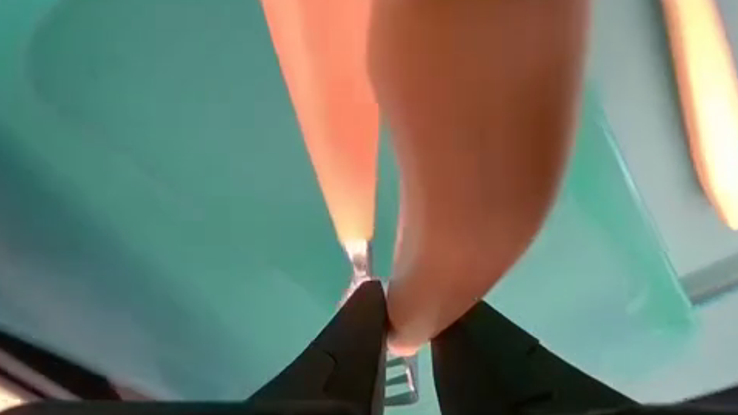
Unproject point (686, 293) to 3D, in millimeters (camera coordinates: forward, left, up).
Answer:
(268, -169, -46)

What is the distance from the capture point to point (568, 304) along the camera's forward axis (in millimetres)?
259

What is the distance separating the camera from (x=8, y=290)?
0.195 metres

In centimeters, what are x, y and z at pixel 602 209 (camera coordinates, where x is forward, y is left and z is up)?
(21.6, -10.0, -0.1)

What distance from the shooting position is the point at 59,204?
0.566 ft

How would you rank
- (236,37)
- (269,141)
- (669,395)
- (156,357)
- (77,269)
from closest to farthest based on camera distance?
(236,37) → (269,141) → (77,269) → (156,357) → (669,395)

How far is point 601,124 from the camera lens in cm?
18.7

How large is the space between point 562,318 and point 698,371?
13.6cm

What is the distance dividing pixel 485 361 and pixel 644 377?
1.021ft

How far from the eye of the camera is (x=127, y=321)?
0.216 m

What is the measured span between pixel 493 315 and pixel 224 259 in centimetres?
14.0

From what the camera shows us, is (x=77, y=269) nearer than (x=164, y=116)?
No

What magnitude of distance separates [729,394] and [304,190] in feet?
1.150

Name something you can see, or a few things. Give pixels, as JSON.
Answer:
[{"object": "orange-handled fork", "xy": [456, 114]}]

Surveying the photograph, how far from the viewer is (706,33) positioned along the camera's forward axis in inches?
6.24

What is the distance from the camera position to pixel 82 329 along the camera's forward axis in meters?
0.215

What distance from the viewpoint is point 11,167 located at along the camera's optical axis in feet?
0.529

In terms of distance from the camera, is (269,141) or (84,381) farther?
(84,381)
